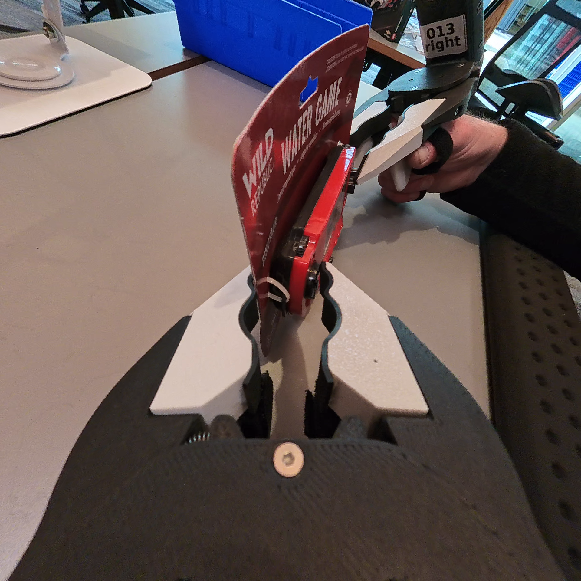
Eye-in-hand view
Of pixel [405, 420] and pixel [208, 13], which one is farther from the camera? Pixel [208, 13]
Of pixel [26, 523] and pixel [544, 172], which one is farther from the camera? Pixel [544, 172]
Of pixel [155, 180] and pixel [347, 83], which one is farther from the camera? Pixel [155, 180]
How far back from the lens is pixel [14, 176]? 211 mm
